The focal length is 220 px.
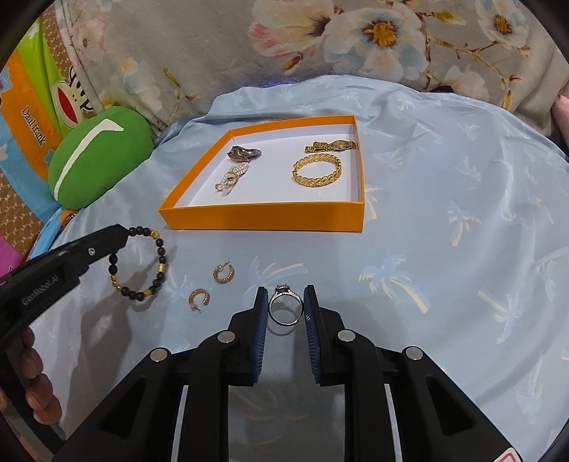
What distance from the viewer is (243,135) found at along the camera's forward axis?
344 millimetres

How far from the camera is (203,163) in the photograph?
0.936 ft

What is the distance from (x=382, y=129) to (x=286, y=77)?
25.5 cm

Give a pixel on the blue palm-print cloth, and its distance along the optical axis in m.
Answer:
(448, 249), 0.141 m

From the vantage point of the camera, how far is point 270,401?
0.327 feet

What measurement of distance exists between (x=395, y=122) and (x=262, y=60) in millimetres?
305

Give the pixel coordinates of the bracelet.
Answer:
(141, 266)

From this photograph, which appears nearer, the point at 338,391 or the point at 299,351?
the point at 338,391

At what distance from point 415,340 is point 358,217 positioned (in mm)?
98

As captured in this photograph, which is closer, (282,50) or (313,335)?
(313,335)

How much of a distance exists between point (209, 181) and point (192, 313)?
7.58 inches

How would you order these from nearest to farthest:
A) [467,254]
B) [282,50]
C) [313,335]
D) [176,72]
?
1. [313,335]
2. [467,254]
3. [282,50]
4. [176,72]

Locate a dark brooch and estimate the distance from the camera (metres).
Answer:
(244, 153), 0.299 metres

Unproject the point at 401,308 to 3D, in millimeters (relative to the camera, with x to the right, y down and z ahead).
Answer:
(75, 49, 123)

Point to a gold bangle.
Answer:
[317, 171]

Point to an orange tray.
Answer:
(264, 215)

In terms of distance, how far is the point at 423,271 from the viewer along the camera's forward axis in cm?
13.7

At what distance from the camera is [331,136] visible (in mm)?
305

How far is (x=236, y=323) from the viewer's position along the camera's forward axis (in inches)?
3.39

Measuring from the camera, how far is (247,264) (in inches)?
6.93

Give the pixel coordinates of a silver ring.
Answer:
(285, 307)

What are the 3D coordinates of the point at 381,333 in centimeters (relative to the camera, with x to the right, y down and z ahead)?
(5.9, 6.1, 11.5)

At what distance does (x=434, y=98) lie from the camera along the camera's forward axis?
0.303m
